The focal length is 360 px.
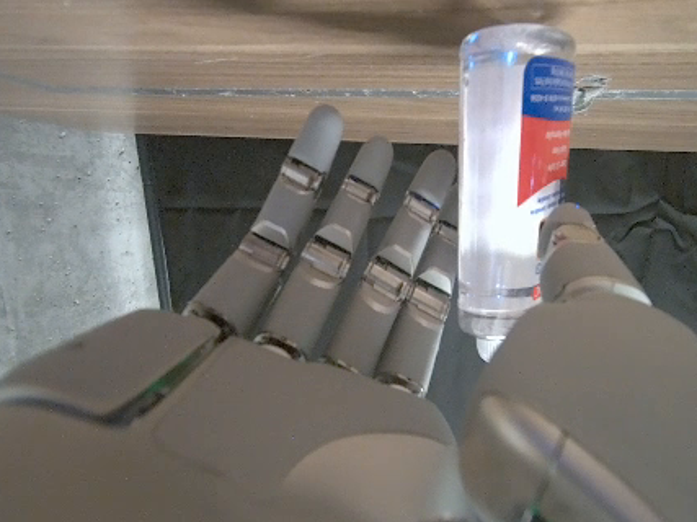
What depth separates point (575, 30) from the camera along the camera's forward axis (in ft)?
0.488

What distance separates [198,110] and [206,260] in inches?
13.04

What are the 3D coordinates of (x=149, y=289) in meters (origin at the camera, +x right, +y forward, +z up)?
(-0.370, 0.717, -0.052)

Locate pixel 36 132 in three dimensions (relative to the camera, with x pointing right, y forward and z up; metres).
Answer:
(-0.419, 0.542, 0.159)

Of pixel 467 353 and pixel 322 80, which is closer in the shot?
pixel 322 80

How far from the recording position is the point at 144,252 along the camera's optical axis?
69.9cm

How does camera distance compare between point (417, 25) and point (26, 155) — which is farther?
point (26, 155)

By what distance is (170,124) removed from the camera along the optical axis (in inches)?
19.32

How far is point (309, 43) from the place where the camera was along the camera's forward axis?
0.187m

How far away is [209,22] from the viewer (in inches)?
6.85

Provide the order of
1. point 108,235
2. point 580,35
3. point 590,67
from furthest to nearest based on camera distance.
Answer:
point 108,235 → point 590,67 → point 580,35

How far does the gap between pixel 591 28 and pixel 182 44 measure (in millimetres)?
196

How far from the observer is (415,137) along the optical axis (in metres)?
0.462

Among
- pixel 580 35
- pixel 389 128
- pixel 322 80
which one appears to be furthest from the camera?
pixel 389 128

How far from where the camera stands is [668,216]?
44.8cm

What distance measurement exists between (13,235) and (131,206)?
0.189m

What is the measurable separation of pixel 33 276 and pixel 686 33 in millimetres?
706

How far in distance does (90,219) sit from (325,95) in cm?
51.6

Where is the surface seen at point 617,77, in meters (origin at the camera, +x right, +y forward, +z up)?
(0.154, 0.198, 0.096)

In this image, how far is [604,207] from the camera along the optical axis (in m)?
0.469

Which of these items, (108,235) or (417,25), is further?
(108,235)

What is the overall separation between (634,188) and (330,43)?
0.474 metres

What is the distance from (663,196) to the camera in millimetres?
447
